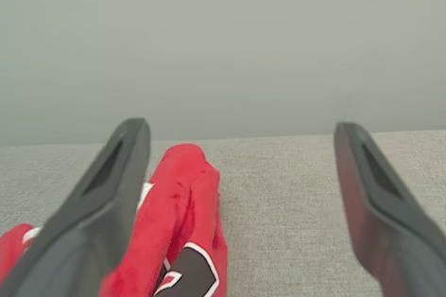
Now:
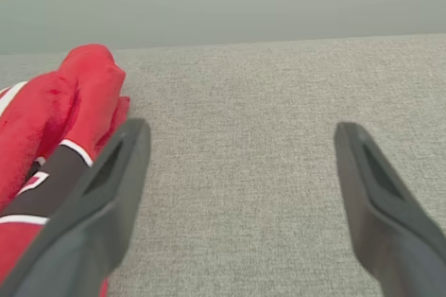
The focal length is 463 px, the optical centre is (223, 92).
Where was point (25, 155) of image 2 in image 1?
[159, 256]
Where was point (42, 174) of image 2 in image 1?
[175, 274]
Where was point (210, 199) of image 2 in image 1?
[301, 295]
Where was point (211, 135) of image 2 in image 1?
[295, 232]
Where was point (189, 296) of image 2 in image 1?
out of view
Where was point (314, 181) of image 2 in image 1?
hidden
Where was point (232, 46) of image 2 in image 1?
[303, 140]
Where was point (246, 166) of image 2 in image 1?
[330, 264]
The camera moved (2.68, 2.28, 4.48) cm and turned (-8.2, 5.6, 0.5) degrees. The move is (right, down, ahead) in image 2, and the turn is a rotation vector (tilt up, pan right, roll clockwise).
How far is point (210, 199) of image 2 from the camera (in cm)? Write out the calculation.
Match in image 1: (301, 295)
Lens distortion: small
With the camera's turn undone = (301, 295) rotated by (8.2, -5.6, -0.5) degrees = (254, 218)
Parallax in x = 254 - 210 = 44 px
Pixels from centre = 254 - 223 = 31 px
Depth = (focal length * move right - pixels from centre * move ahead) / parallax = (463 * 2.68 - 31 * 4.48) / 44 = (1240.84 - 138.88) / 44 = 1101.96 / 44 = 25.0 cm
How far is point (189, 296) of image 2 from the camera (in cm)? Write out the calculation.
Match in image 1: out of view, so can't triangulate
Depth by eye ≈ 20.1 cm
